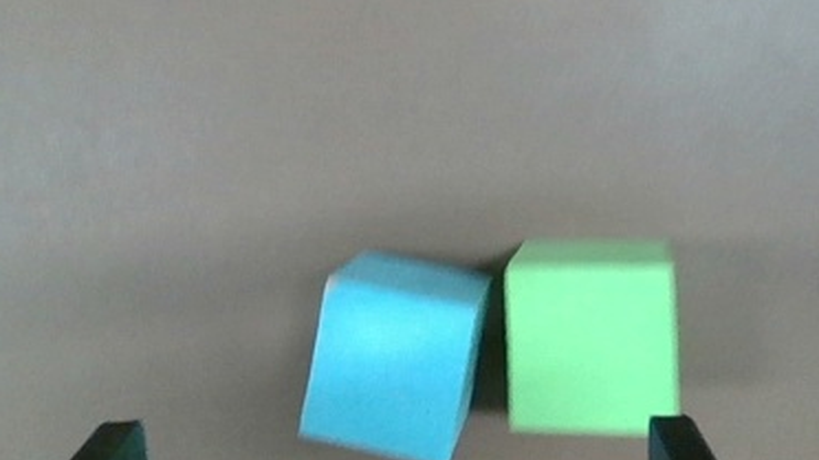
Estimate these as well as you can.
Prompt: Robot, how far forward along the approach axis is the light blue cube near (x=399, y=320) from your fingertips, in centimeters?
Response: About 14.9 centimeters, forward only.

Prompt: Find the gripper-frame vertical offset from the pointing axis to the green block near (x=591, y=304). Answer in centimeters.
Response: For the arm to point straight at the green block near (x=591, y=304), its up/down shift in the end effector's frame is 2.2 centimeters down.

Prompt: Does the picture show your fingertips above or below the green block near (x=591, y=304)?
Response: The fingertips appear below the green block near (x=591, y=304) in the picture.

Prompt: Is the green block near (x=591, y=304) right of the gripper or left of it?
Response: For the green block near (x=591, y=304), it's right.

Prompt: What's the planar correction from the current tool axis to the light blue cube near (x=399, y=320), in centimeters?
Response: It's 0.9 centimeters left and 3.2 centimeters down in the gripper's frame.

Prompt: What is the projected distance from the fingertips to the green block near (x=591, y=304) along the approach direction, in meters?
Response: 0.138 meters or so.

